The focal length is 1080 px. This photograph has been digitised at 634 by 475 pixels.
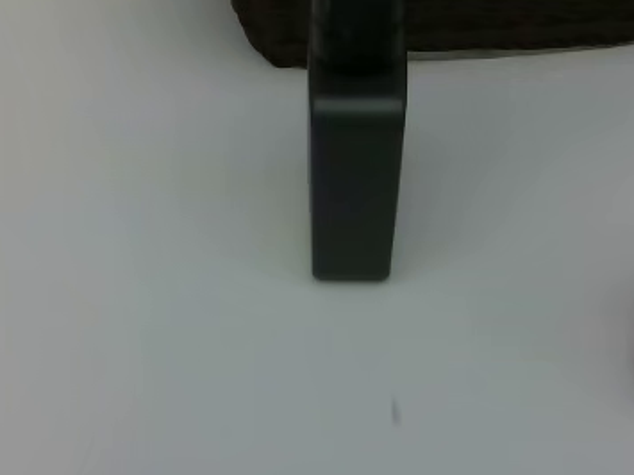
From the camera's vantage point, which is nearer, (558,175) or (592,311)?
(592,311)

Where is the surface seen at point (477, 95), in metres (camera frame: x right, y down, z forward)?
(0.077, -0.068, 0.522)

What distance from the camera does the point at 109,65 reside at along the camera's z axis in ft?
1.743

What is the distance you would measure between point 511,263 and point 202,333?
0.437 ft

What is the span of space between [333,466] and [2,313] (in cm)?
14.9

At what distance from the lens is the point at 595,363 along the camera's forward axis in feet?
1.390

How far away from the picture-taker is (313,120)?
0.372 m

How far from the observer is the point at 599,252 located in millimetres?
460

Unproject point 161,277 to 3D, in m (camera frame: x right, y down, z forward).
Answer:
(-0.064, 0.017, 0.450)

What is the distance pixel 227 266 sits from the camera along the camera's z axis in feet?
1.489

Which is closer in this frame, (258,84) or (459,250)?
(459,250)

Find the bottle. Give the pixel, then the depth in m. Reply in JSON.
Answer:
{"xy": [356, 156], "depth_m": 0.383}

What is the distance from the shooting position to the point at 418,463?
395 millimetres

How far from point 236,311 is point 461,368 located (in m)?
0.094

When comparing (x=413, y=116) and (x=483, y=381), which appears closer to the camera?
(x=483, y=381)

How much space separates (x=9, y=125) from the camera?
1.657 feet

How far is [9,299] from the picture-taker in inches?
17.43

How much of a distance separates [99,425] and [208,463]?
0.044 meters
